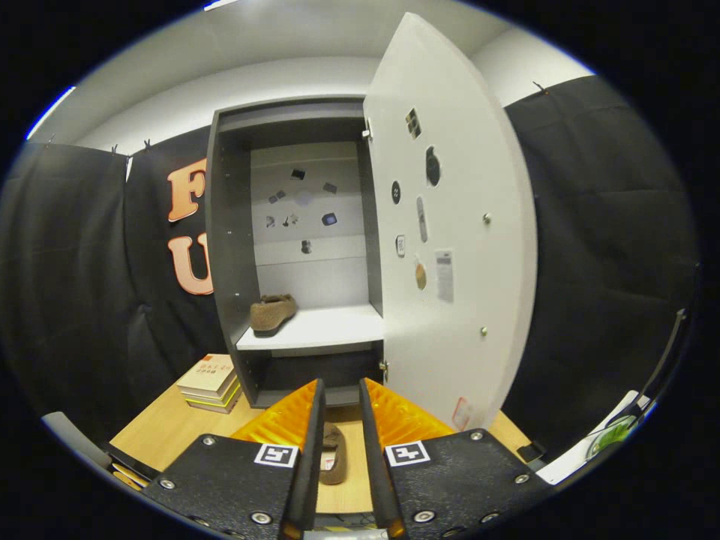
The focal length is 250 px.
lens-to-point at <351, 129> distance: 0.54 m
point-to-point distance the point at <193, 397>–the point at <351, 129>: 0.95 m
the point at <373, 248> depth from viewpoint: 0.65 m
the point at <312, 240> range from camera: 0.72 m
